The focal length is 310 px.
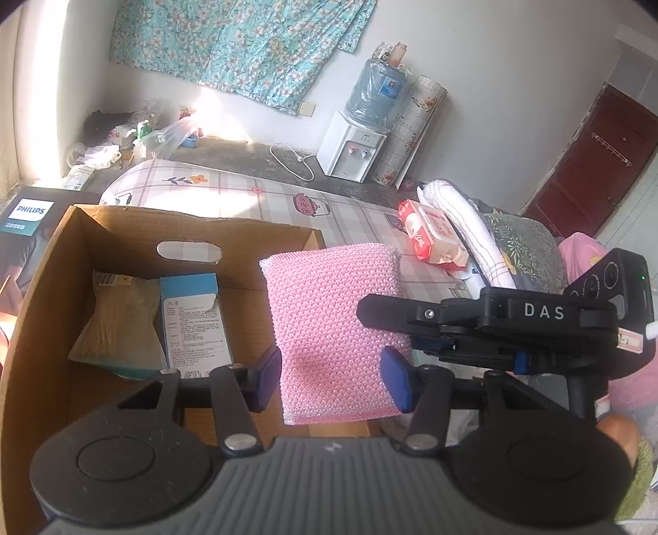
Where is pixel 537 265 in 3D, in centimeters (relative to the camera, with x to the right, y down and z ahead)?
(50.5, -3.8, 63.4)

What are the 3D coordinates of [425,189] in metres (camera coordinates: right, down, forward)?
(0.244, -0.237, 0.746)

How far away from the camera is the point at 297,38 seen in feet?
4.13

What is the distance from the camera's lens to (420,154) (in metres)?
2.01

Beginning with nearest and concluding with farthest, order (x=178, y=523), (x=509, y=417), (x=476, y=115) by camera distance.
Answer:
(x=178, y=523) → (x=509, y=417) → (x=476, y=115)

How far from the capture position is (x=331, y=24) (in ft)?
4.02

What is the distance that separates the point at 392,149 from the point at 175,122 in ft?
4.24

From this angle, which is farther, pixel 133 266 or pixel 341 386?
pixel 133 266

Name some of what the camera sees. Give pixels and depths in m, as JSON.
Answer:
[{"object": "pink sponge", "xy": [335, 329], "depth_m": 0.165}]

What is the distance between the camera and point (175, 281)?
32.3 centimetres

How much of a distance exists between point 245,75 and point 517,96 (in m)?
1.93

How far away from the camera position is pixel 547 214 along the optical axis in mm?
2399

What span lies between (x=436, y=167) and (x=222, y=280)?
2.16 m

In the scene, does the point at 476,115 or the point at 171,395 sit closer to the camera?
the point at 171,395

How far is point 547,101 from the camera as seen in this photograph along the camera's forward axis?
1.74 meters

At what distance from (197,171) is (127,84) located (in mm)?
1388

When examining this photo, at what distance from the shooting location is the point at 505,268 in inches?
22.15

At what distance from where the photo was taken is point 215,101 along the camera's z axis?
144.6cm
